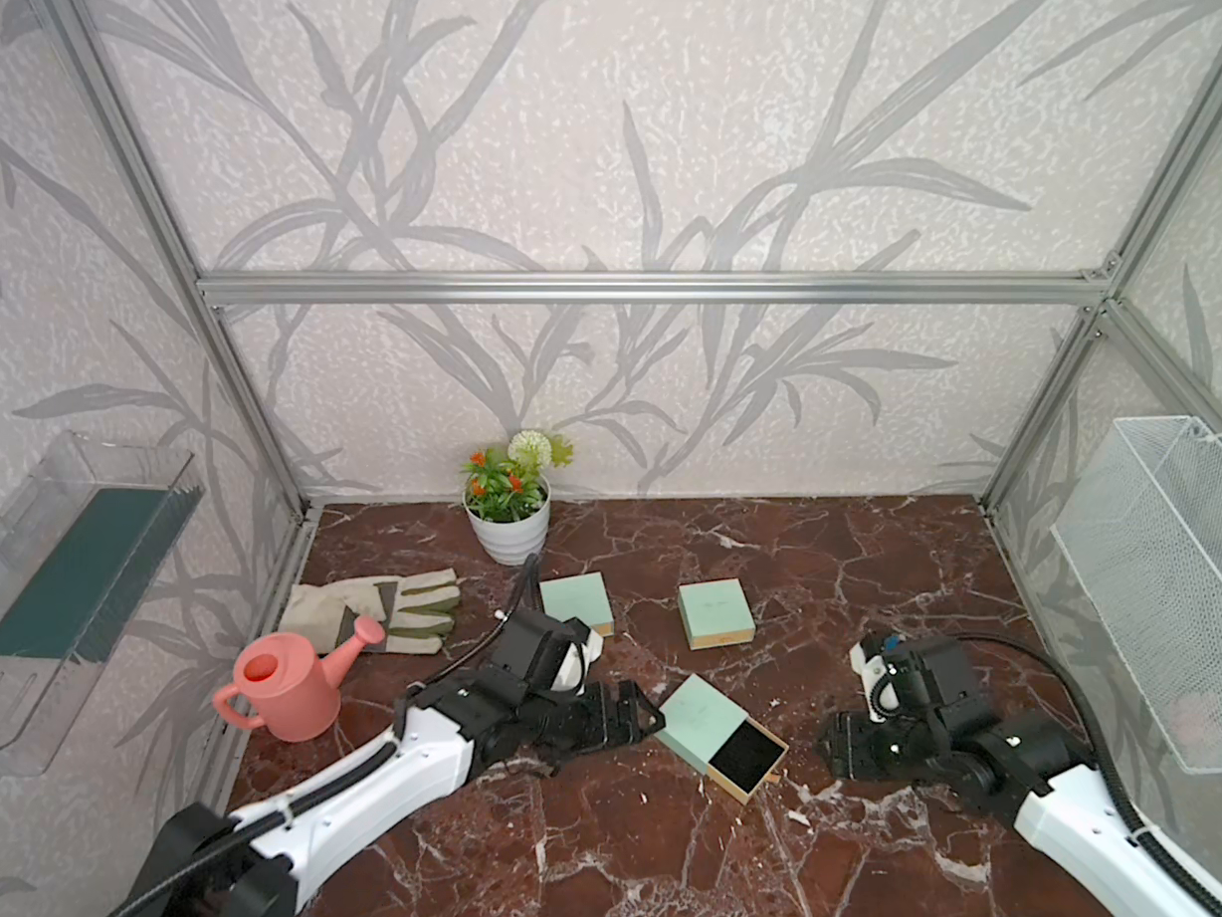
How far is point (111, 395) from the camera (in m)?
0.84
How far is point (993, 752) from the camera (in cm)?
54.7
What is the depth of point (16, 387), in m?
0.70
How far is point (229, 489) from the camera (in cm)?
108.6
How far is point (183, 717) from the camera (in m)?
0.94
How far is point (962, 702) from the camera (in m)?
0.61
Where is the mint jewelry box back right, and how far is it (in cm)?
(716, 614), 105.5 cm
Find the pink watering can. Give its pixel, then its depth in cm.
(282, 685), 87.9 cm
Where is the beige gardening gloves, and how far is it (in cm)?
(415, 611), 108.4 cm
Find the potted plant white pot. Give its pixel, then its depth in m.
(522, 541), 1.100 m
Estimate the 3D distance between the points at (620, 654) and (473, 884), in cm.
35.4
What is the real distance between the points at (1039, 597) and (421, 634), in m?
0.96
